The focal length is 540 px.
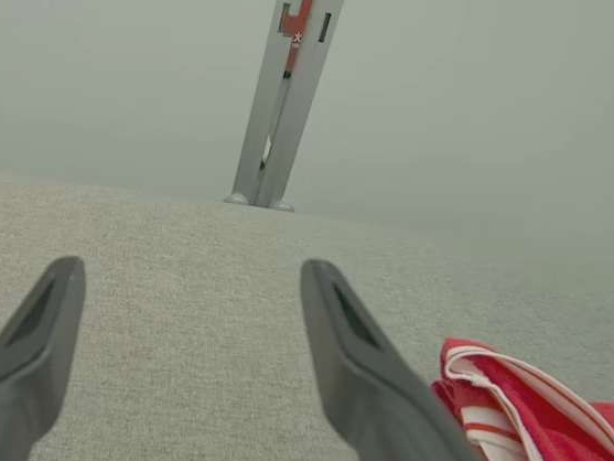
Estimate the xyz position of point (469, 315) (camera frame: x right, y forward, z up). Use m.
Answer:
(0.102, 0.382, -0.056)

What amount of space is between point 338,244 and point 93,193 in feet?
0.650

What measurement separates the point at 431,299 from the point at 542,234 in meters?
0.624

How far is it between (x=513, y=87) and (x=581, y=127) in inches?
5.21

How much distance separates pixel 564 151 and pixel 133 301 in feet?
2.499

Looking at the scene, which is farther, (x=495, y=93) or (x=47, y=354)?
(x=495, y=93)

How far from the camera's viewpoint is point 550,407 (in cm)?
26.4

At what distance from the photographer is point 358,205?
841mm

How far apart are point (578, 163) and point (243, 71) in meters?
0.518

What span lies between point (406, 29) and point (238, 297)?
0.525 meters

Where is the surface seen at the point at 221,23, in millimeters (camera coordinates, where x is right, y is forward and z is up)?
(-105, 666, 256)

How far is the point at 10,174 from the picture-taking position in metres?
0.402

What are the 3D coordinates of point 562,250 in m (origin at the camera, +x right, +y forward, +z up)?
(0.398, 0.975, -0.034)

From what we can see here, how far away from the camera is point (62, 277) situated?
0.289ft

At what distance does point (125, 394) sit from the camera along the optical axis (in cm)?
23.1

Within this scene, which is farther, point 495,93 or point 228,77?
point 495,93

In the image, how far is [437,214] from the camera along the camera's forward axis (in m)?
0.880

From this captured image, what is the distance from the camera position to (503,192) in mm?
888

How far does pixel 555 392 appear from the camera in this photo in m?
0.264

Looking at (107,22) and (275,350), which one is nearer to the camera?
(275,350)

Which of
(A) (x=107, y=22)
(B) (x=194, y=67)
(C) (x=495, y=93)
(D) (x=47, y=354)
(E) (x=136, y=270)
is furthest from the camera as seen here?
(C) (x=495, y=93)

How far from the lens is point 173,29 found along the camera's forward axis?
65.3 centimetres

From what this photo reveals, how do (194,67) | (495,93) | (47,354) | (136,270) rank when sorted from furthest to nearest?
(495,93) → (194,67) → (136,270) → (47,354)
